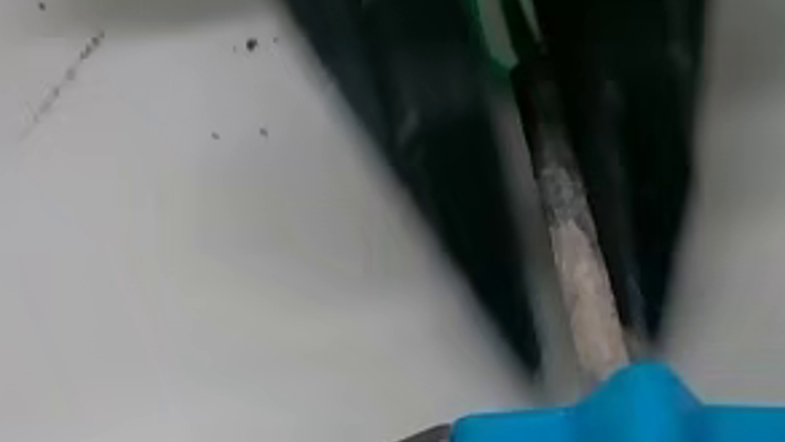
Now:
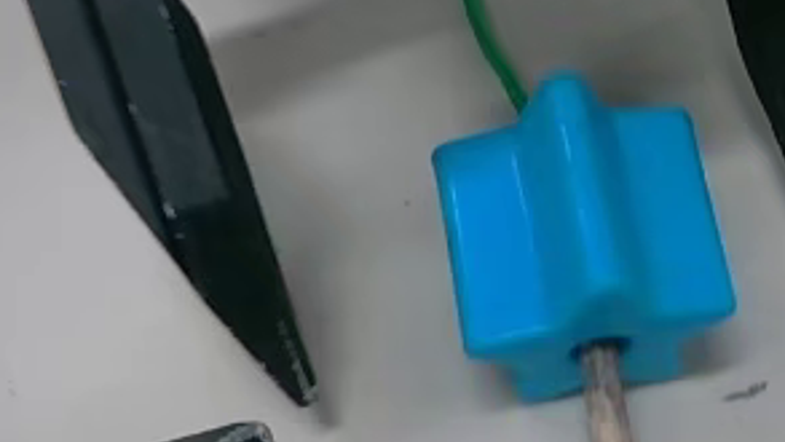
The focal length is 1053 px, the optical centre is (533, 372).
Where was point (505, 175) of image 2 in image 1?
moved
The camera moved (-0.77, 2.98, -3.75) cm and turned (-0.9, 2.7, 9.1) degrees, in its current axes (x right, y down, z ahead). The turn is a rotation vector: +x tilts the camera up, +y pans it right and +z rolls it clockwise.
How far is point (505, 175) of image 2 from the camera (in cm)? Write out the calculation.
Match in image 1: it moved, so can't triangulate
Estimated depth ≈ 13.2 cm
